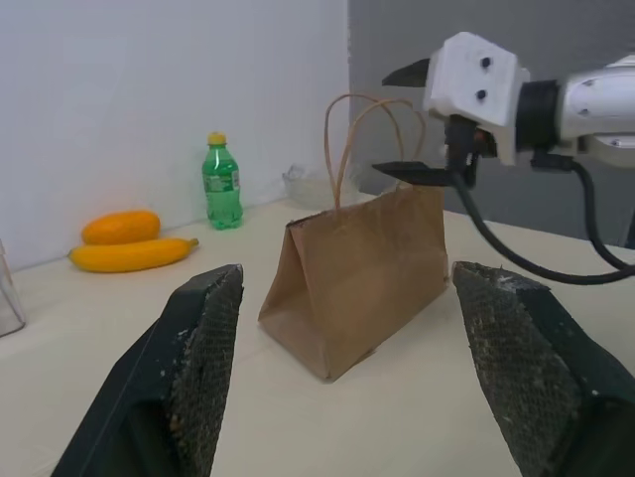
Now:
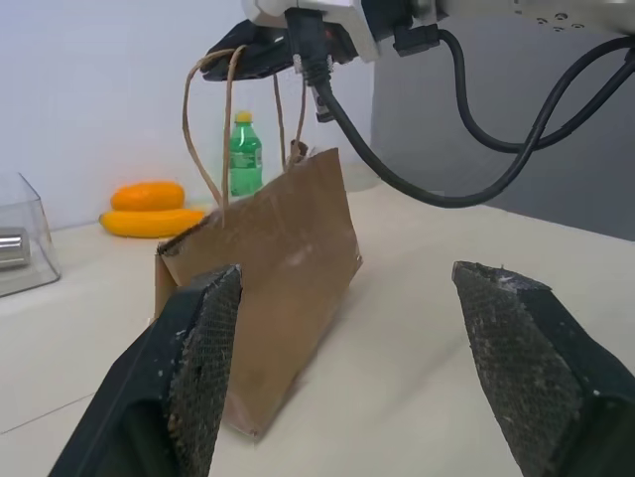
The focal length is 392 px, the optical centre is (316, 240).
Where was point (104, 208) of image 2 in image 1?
[74, 242]
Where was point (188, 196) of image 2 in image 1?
[163, 225]
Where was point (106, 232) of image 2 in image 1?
[77, 268]
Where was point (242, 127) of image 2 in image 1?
[217, 150]
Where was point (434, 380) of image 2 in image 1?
[437, 415]
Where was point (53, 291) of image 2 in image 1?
[19, 340]
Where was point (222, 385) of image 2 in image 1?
on the gripper
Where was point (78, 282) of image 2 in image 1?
[46, 328]
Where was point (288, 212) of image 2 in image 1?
moved
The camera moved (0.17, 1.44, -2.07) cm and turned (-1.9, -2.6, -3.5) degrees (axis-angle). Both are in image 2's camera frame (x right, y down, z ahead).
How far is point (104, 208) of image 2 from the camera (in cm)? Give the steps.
Match in image 1: (74, 242)
Lens distortion: small
Corrected for the turn = (74, 242) rotated by (1.9, 2.6, 3.5) degrees = (98, 215)
Shift in y = 215 - 208 = 7 px, too small to triangulate
Estimated depth ~ 64.0 cm
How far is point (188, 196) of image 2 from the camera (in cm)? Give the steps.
Match in image 1: (163, 225)
Lens distortion: small
Corrected for the turn = (163, 225) rotated by (1.9, 2.6, 3.5) degrees = (184, 204)
Shift in y = 204 - 196 = 8 px, too small to triangulate
Estimated depth ~ 71.7 cm
